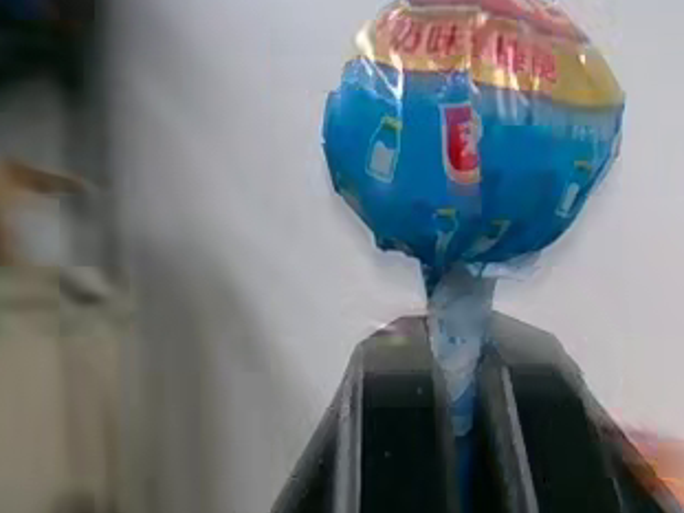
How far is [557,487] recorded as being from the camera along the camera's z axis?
6.4 cm

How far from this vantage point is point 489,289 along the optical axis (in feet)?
0.298

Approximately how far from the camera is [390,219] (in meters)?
0.089

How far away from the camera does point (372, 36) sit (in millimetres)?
96

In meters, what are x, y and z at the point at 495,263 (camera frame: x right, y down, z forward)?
(0.016, 0.001, 0.090)

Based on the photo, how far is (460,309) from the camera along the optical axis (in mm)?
90

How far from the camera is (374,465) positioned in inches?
2.64

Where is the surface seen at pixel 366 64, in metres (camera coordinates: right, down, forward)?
(0.003, -0.020, 0.094)

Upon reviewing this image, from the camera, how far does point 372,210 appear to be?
0.090 metres

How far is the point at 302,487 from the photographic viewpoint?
0.068 m

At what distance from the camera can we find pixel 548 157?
0.087m

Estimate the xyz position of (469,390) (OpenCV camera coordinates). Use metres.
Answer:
(0.013, 0.013, 0.085)
